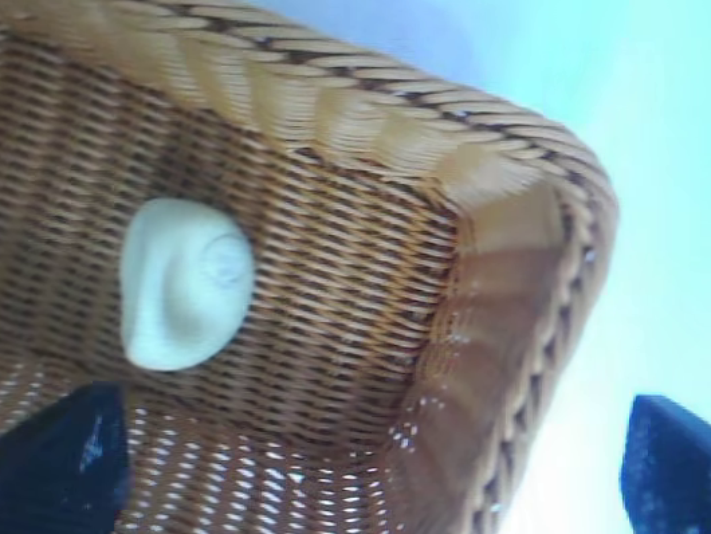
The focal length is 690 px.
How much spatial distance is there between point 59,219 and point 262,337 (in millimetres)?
94

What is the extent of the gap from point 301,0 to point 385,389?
163 mm

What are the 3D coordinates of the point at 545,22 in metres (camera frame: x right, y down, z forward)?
(0.077, -0.100, 0.273)

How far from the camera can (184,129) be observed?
27.0 cm

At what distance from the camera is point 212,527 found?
0.813 ft

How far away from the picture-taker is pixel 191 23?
0.633 ft

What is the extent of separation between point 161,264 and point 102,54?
8.1 centimetres

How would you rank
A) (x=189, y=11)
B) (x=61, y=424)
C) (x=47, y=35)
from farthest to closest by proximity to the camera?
(x=47, y=35) > (x=189, y=11) > (x=61, y=424)

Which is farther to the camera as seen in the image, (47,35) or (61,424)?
(47,35)

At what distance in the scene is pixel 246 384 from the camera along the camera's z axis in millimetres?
286

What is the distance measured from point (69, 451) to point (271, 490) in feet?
0.603

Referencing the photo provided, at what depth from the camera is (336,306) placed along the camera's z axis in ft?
0.917

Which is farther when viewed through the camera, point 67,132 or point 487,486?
point 67,132

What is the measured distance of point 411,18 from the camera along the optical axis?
0.273 metres

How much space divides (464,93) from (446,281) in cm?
10.2

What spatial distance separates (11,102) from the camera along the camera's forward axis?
268mm

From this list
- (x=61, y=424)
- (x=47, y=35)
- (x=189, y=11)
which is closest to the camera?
(x=61, y=424)

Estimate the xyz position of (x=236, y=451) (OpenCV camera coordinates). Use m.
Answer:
(-0.049, 0.076, 0.280)

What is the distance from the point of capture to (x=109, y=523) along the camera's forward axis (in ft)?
0.373

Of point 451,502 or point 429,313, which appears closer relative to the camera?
point 451,502

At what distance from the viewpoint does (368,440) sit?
0.289m

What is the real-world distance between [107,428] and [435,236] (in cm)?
18.4

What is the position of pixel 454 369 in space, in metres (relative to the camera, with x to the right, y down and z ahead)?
(0.037, 0.038, 0.251)
